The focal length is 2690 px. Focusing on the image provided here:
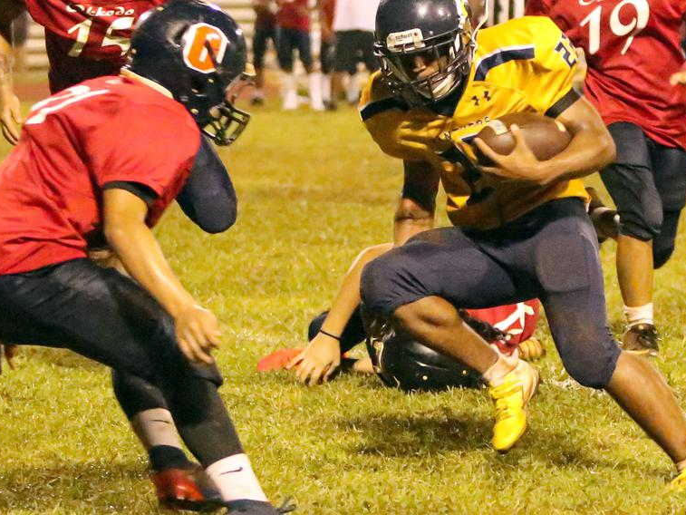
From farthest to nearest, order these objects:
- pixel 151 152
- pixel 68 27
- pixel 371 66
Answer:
pixel 371 66
pixel 68 27
pixel 151 152

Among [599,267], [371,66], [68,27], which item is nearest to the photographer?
[599,267]

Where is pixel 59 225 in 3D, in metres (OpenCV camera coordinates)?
(-0.74, -0.08, 7.04)

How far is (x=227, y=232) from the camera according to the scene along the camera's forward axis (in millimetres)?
17890

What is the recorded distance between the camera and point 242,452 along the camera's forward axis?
7098 millimetres

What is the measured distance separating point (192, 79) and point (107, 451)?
2.13 m

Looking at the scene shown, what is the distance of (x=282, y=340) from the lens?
40.2 feet

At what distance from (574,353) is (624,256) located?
3937mm

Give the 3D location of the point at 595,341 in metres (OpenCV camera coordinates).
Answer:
(0.75, 0.25, 7.93)

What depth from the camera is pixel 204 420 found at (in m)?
6.99

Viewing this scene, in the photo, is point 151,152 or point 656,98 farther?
point 656,98

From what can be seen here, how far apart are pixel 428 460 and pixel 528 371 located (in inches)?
18.0

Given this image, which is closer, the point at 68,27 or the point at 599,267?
the point at 599,267

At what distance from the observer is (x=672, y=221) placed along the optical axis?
12.4m

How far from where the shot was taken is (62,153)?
6975mm

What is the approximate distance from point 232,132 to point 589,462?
171cm

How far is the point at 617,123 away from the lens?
1184 centimetres

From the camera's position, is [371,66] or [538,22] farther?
[371,66]

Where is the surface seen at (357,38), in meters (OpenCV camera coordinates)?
(0.19, -2.86, 35.13)

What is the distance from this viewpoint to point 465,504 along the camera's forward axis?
7.76 m

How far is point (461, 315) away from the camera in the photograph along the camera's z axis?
1013cm

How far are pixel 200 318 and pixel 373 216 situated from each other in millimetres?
12786

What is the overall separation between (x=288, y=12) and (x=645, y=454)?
2802 centimetres
